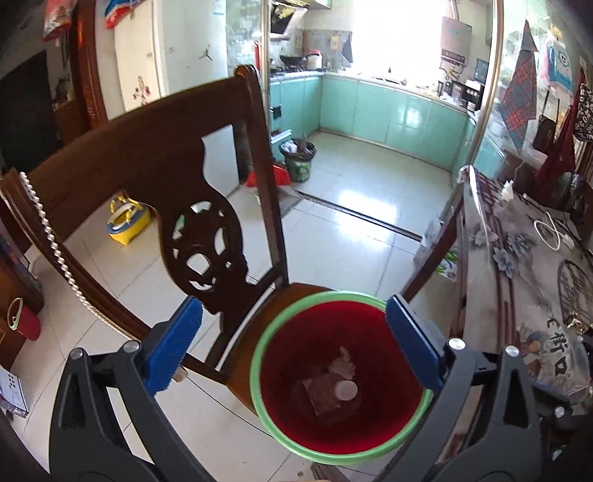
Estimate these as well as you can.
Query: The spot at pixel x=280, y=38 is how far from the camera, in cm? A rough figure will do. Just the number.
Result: 190
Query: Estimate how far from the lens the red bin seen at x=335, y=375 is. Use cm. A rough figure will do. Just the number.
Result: 41
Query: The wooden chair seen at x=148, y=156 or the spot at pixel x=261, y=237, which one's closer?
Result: wooden chair seen at x=148, y=156
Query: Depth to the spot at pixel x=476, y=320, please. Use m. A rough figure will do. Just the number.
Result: 0.22
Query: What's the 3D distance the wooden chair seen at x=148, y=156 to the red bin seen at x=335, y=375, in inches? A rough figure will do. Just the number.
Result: 20
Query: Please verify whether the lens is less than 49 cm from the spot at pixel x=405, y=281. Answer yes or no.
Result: no
